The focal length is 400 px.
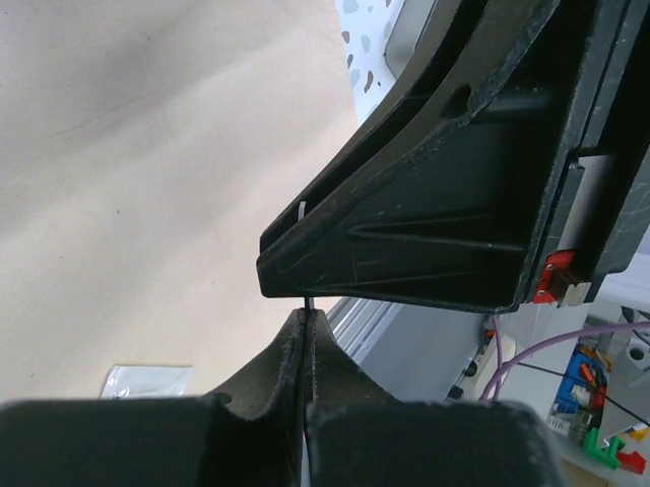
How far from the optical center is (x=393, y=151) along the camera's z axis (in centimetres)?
10.3

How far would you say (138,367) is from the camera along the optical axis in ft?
0.798

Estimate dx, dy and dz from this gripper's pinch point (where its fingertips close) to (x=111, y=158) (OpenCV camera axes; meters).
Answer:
(-0.104, -0.069, 0.052)

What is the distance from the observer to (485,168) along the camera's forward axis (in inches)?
4.23

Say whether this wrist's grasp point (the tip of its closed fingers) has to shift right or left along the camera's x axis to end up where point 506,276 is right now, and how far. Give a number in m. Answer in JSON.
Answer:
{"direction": "right", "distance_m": 0.061}

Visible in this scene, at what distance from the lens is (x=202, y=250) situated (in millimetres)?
260

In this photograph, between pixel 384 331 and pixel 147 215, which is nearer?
pixel 147 215

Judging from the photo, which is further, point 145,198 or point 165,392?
point 165,392

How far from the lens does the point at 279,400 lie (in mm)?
68

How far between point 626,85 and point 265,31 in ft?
0.711

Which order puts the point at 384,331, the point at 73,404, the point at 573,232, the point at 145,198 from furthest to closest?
the point at 384,331, the point at 145,198, the point at 573,232, the point at 73,404

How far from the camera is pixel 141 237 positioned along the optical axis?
225 millimetres

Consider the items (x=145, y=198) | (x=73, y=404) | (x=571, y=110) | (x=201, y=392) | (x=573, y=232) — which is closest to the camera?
(x=73, y=404)

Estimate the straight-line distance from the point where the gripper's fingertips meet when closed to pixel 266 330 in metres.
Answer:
0.193

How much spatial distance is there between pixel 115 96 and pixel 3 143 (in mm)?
52

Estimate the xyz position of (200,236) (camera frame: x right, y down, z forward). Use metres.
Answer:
(-0.085, -0.006, 0.256)

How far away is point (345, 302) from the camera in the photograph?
42.4 cm

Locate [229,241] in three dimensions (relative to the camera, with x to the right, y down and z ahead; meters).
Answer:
(-0.071, -0.003, 0.275)

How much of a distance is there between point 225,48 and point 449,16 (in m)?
0.164

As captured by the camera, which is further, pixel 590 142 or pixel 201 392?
pixel 201 392

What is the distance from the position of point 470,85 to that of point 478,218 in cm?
4.1

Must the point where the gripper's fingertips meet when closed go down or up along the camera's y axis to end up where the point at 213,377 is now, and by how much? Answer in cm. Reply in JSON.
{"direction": "down", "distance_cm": 7.5}

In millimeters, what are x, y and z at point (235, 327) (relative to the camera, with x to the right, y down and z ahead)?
(-74, 61, 302)

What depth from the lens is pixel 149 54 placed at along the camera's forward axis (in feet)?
0.656

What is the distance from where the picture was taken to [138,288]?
0.761 feet

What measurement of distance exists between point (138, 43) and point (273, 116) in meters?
0.098

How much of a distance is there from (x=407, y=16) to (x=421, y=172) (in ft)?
1.028
